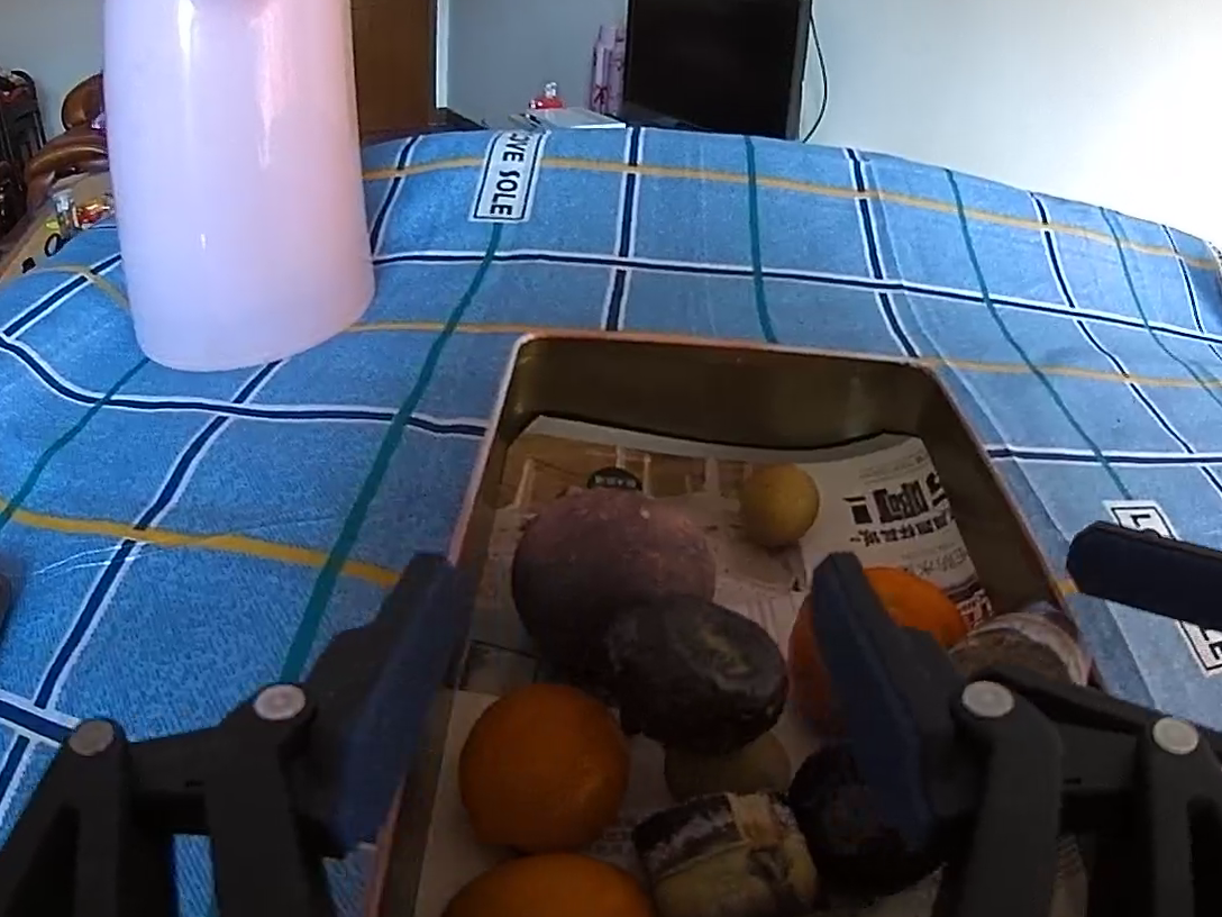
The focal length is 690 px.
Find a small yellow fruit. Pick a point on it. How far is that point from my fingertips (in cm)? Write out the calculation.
Where the fingertips would meet: at (630, 569), depth ~ 13.1 cm
Small yellow fruit: at (776, 507), depth ~ 20.7 cm
Ahead = object depth - fingertip depth = 20.7 - 13.1 = 7.6 cm
Right of the fingertips ~ 4.5 cm
Down from the fingertips ~ 0.1 cm
Distance = sqrt(ahead**2 + right**2 + down**2) = sqrt(7.6**2 + 4.5**2 + 0.1**2) = 8.8 cm
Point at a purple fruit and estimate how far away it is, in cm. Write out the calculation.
Position in the image: (614, 570)
Edge pixels: (533, 640), (672, 510)
Span in the image = sqrt((672 - 533)**2 + (640 - 510)**2) = 190 px
Real span ~ 4.5 cm
Distance from the camera = focal length * real span / span in the image = 690 * 4.5 / 190 = 16.3 cm
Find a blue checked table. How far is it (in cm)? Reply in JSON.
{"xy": [90, 465], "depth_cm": 21.1}
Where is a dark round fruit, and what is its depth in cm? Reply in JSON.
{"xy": [703, 670], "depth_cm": 12.2}
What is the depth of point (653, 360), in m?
0.238
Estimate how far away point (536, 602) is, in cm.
15.3
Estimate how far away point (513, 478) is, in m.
0.230
